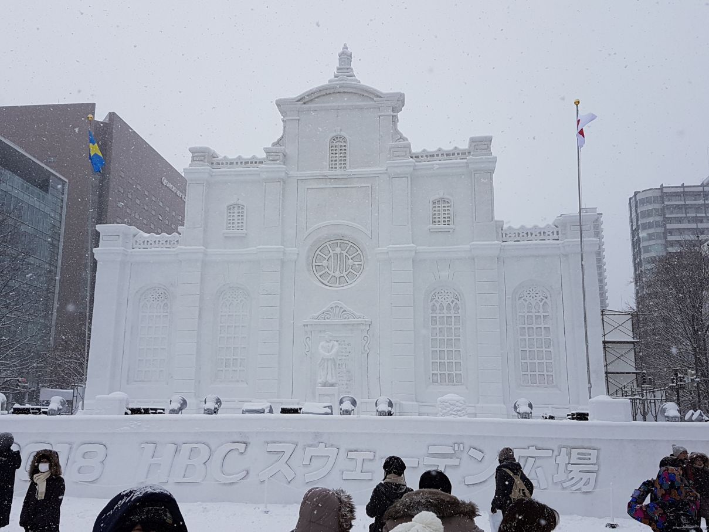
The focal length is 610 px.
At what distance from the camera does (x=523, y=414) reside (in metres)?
19.4

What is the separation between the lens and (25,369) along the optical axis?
130 feet

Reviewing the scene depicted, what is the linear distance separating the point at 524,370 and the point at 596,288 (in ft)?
14.7

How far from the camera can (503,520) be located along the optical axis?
3564 millimetres

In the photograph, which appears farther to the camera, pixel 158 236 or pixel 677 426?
pixel 158 236

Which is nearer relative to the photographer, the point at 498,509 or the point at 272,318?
the point at 498,509

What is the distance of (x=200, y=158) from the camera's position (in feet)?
93.8

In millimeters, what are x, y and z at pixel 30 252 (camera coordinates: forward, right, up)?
(53952, -28892, 1204)

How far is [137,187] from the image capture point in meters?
72.3

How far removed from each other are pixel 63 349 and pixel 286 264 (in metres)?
34.3

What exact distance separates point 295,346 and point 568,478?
48.7 feet

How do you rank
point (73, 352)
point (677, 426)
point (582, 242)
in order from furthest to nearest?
point (73, 352), point (582, 242), point (677, 426)

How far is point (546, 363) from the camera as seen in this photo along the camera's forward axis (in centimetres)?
2518

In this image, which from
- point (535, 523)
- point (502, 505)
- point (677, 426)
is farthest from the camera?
point (677, 426)

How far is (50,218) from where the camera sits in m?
61.3

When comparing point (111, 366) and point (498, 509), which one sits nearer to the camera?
point (498, 509)

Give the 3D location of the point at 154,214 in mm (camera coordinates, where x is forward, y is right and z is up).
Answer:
(78638, -25969, 6630)

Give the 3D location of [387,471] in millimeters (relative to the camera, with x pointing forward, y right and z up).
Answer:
(6668, 362, -2260)

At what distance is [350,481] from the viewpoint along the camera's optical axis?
555 inches

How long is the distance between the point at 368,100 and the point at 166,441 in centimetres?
1918

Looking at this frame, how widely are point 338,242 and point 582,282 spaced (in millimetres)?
10647

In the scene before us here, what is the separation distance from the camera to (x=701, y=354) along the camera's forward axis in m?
31.9

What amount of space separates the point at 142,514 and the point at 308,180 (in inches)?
1032
